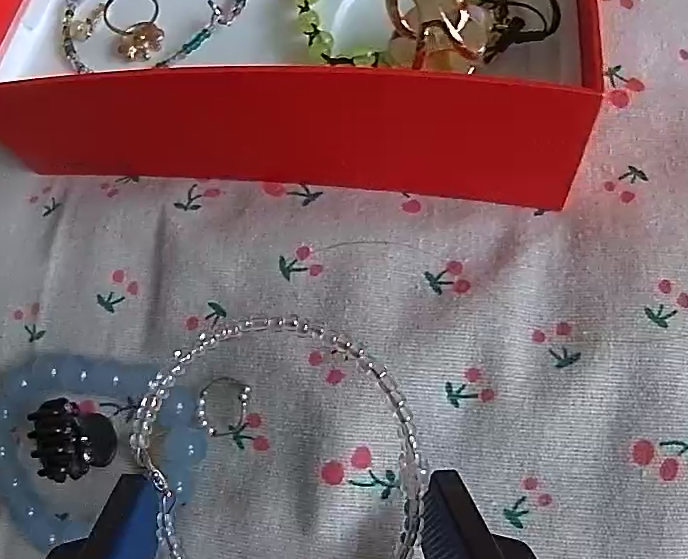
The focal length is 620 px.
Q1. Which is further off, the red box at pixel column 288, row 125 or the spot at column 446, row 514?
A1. The red box at pixel column 288, row 125 is further away.

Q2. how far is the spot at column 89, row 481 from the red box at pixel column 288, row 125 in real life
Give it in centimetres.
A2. Roughly 11.3 centimetres.

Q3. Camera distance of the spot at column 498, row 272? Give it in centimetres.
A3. Looks like 15.8 centimetres.

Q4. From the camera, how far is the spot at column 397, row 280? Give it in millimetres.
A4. 162 millimetres, roughly.

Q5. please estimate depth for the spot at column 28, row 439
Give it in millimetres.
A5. Around 163 millimetres.

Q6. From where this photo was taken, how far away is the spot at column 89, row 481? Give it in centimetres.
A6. It's roughly 15.9 centimetres from the lens.

